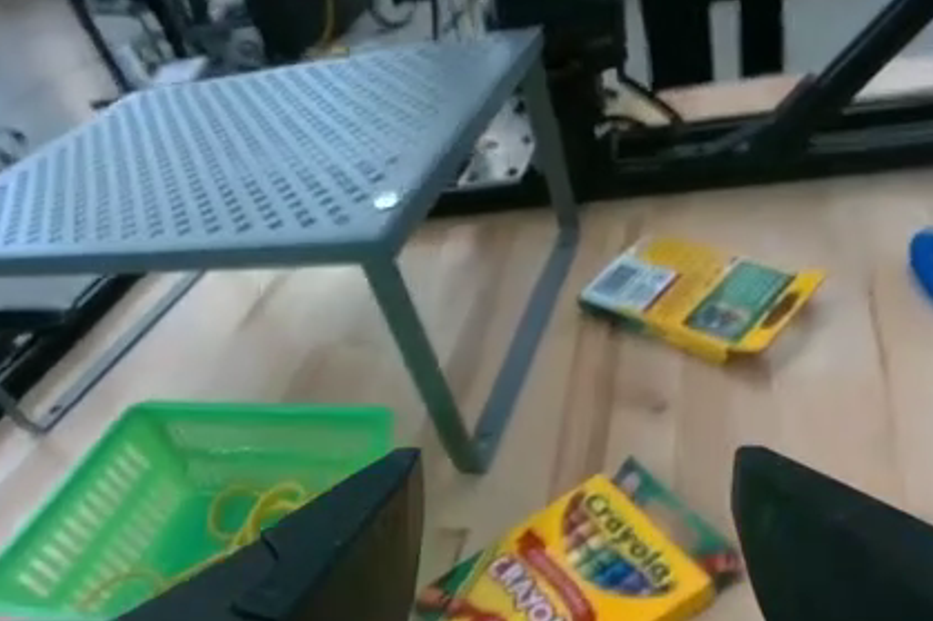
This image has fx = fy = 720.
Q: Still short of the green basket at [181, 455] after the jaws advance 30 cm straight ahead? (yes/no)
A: No.
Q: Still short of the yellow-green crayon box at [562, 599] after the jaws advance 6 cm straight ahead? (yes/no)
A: Yes.
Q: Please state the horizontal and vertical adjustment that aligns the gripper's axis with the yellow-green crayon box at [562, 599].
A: Go 0.7 cm right and 12.7 cm down.
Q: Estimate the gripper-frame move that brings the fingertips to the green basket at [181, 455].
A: It's 18.1 cm left, 12.1 cm down and 22.7 cm forward.
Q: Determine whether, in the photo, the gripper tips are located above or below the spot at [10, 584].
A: The gripper tips appear above the spot at [10, 584] in the photo.
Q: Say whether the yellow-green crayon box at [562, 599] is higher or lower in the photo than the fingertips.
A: In the photo, the yellow-green crayon box at [562, 599] appears lower than the fingertips.
